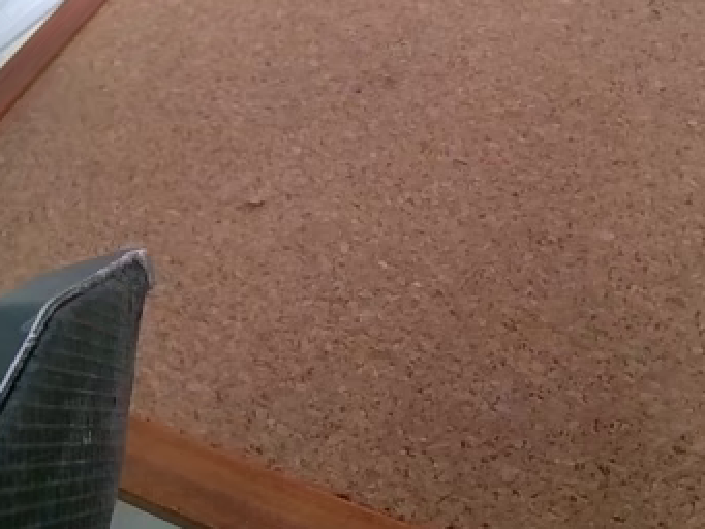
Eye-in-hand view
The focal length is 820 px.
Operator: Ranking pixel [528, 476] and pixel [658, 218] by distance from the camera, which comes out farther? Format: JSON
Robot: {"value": "pixel [658, 218]"}
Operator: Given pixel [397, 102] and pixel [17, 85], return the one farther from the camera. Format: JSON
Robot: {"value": "pixel [17, 85]"}
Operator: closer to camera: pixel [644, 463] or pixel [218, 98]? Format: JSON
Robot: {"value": "pixel [644, 463]"}
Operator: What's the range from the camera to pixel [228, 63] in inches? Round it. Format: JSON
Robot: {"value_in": 11}
